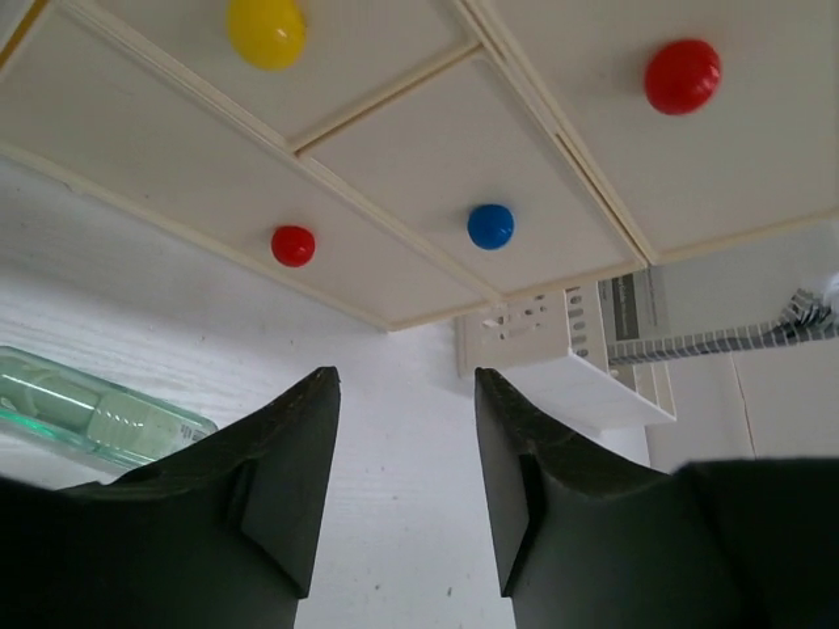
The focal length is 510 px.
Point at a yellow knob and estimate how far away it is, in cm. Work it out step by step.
Pixel: (266, 29)
Edges: (228, 34), (306, 34)
Apparent size = 306 - 228 = 78 px
True size ≈ 1.8 cm
Distance from the camera = focal length · true size / apparent size = 510 · 1.8 / 78 = 11.8 cm
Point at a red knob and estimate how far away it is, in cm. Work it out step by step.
Pixel: (683, 75)
Edges: (645, 77), (720, 77)
Apparent size = 720 - 645 = 75 px
True size ≈ 1.9 cm
Distance from the camera = focal length · true size / apparent size = 510 · 1.9 / 75 = 12.9 cm
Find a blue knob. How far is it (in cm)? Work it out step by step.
Pixel: (490, 226)
Edges: (468, 227), (514, 227)
Apparent size = 514 - 468 = 46 px
True size ≈ 1.8 cm
Distance from the camera = focal length · true size / apparent size = 510 · 1.8 / 46 = 20.0 cm
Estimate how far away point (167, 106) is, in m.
0.156
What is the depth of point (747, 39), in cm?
13.3
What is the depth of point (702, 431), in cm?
76.5
